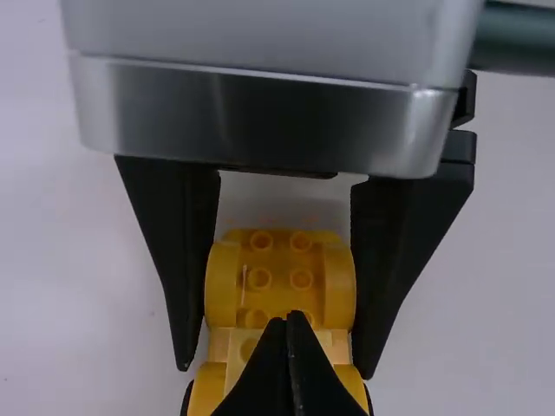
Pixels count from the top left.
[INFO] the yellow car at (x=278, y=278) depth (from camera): 5 in.
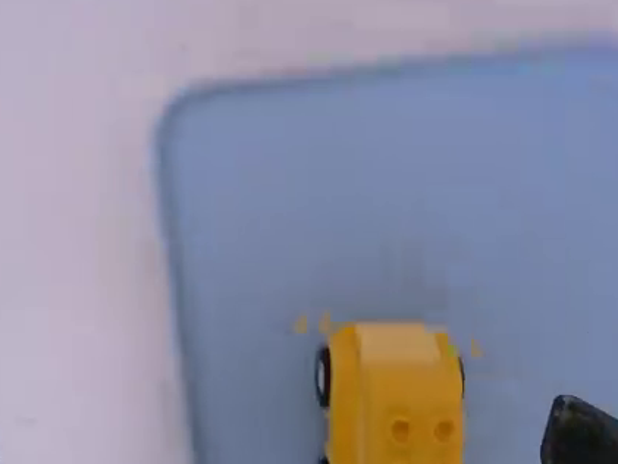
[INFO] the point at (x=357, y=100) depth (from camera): 12 in.
